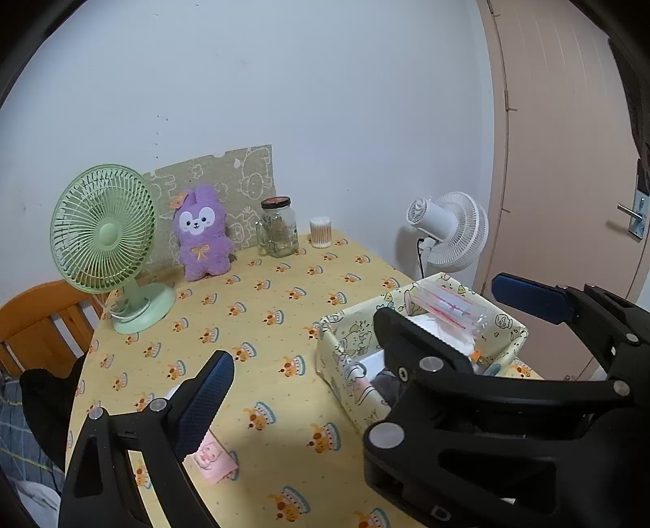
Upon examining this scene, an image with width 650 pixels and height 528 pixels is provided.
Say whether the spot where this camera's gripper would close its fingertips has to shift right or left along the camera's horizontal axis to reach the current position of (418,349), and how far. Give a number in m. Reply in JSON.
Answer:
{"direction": "right", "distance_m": 0.031}

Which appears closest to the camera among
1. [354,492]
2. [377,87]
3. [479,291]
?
[354,492]

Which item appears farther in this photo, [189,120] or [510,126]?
[510,126]

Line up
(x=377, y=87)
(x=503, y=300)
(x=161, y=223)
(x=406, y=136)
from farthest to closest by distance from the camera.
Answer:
(x=406, y=136), (x=377, y=87), (x=161, y=223), (x=503, y=300)

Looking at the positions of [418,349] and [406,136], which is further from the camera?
[406,136]

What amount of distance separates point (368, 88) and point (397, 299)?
690mm

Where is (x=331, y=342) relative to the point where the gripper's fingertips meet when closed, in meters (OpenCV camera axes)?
(0.004, 0.021, 0.101)

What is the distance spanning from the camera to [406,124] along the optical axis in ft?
2.313

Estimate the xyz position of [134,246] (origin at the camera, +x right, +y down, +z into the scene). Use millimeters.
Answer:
(-330, -64, 332)

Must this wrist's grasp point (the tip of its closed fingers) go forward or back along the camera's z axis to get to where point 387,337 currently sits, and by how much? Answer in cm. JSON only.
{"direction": "back", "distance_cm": 3.1}

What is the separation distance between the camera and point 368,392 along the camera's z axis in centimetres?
18.3

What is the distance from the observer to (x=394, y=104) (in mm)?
652

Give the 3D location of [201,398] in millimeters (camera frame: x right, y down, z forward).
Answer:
(-48, 44, 80)

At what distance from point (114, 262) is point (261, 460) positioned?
0.365 metres

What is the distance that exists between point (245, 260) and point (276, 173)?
0.249 m

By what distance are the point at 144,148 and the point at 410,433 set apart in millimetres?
705

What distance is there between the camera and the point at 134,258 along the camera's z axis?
34.1cm

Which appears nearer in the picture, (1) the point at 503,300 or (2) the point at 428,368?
(2) the point at 428,368

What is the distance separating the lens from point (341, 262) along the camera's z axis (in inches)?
22.55

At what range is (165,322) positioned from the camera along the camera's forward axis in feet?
1.372

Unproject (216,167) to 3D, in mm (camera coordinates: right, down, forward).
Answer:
(-282, -297, 543)

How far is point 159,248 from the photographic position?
562 mm

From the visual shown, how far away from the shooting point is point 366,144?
689mm

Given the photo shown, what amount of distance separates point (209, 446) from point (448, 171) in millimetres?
1128

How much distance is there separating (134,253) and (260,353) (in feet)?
0.919

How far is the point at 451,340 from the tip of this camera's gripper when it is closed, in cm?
18.2

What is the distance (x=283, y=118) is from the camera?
1.816 feet
